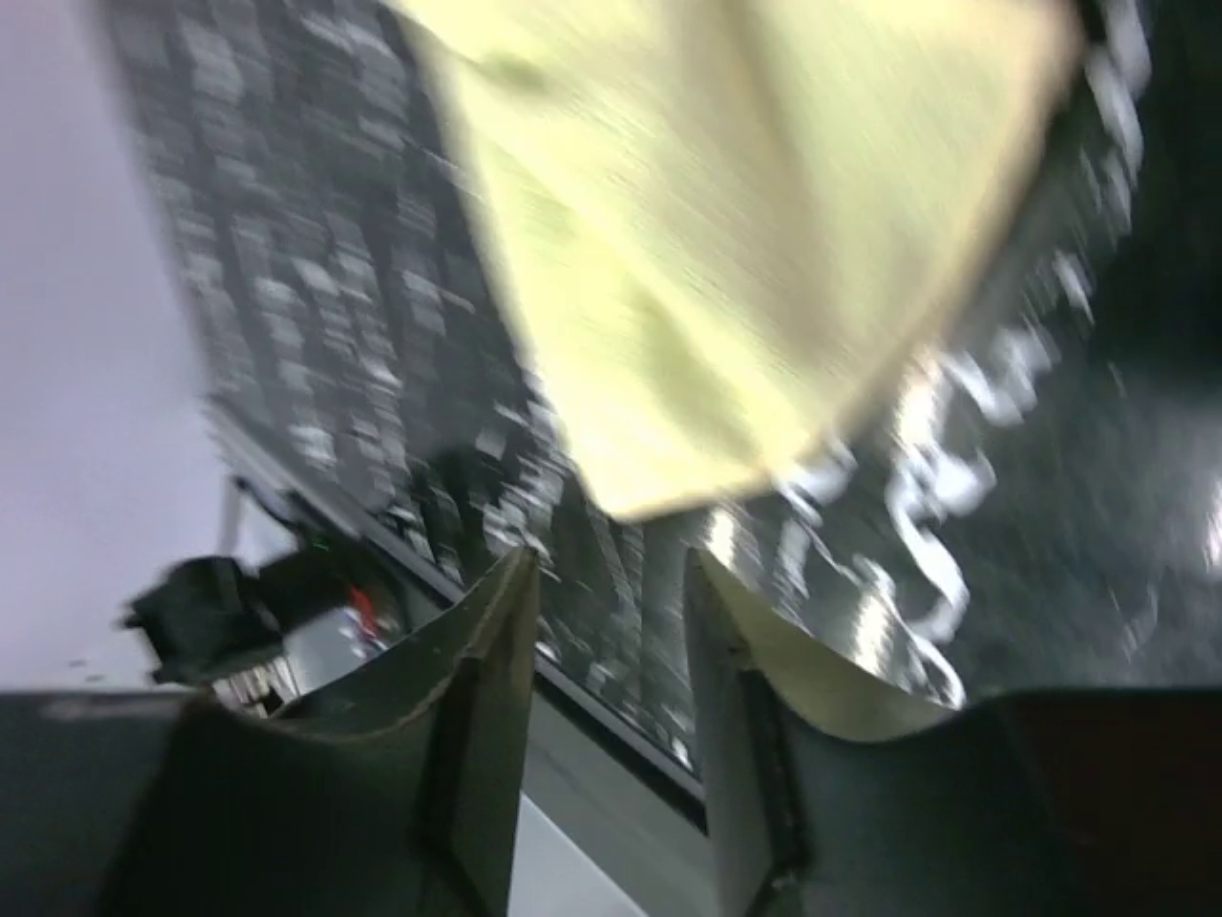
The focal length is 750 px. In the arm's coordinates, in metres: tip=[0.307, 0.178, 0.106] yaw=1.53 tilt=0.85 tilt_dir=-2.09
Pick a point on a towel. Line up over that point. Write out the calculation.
Towel: pixel (739, 201)
Going straight down, the gripper lands at: (863, 410)
Error right in the picture: about -0.040 m
Error up in the picture: about 0.052 m
Picture right, in the arm's axes = (cos(yaw), sin(yaw)) = (cos(1.53), sin(1.53)) = (0.041, 0.999)
Picture up, in the arm's axes = (-sin(yaw), cos(yaw)) = (-0.999, 0.041)
Move = error right * picture right + error up * picture up = -0.040 * (0.041, 0.999) + 0.052 * (-0.999, 0.041) = (-0.054, -0.038) m
New position = tip + move = (0.307, 0.178) + (-0.054, -0.038) = (0.253, 0.140) m
Distance to move = sqrt((-0.054)^2 + (-0.038)^2) = 0.066 m
Lined up already (within 0.02 m)? 0.066 >= 0.02, so no
